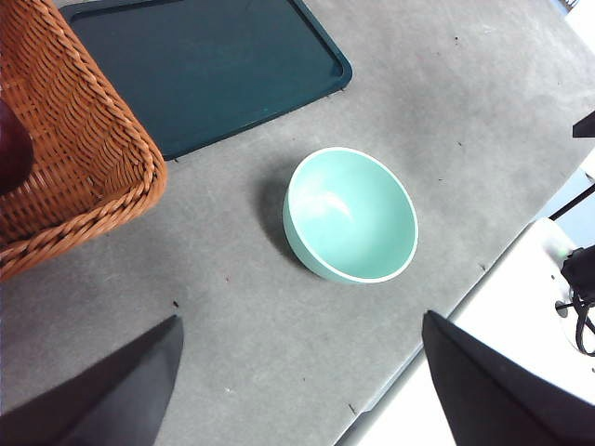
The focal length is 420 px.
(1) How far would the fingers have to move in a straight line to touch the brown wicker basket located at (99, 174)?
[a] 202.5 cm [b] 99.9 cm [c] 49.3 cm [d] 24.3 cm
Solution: d
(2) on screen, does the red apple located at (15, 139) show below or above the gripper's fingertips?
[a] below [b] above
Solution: b
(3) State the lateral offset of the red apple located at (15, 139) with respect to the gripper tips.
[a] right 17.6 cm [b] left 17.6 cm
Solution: b
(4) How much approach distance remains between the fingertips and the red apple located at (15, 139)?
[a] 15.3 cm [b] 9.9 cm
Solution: a
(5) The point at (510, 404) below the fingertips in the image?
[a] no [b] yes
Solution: b
